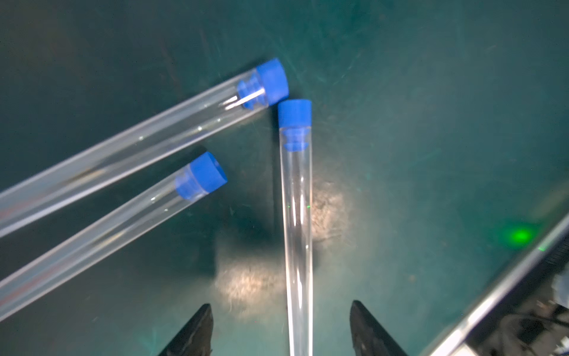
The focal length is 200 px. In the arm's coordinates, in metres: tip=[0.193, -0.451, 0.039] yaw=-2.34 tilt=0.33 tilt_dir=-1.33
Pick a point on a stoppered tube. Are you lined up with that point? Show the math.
Stoppered tube: pixel (296, 231)
Going straight down, the gripper lands at: (274, 268)
Gap right in the picture ~ 0.013 m
Gap up in the picture ~ 0.022 m
Picture right, in the arm's axes = (cos(yaw), sin(yaw)) = (cos(-2.34), sin(-2.34)) = (-0.696, -0.718)
Picture up, in the arm's axes = (-sin(yaw), cos(yaw)) = (0.718, -0.696)
Move = gap right * picture right + gap up * picture up = 0.013 * (-0.696, -0.718) + 0.022 * (0.718, -0.696) = (0.007, -0.025) m
Target = tip + move = (0.193, -0.451) + (0.007, -0.025) = (0.200, -0.476) m
Distance to move = sqrt(0.007**2 + (-0.025)**2) = 0.026 m
Lined up (within 0.02 m)? 0.026 >= 0.02, so no
